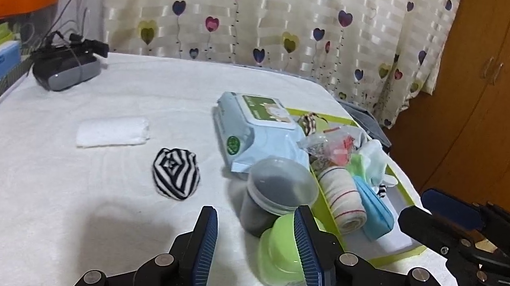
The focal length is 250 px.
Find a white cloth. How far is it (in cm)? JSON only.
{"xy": [109, 130], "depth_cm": 27.6}
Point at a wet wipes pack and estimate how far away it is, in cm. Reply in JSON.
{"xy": [255, 128], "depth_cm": 27.3}
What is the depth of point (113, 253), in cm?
18.2
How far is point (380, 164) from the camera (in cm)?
29.7
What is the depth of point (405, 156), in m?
1.035
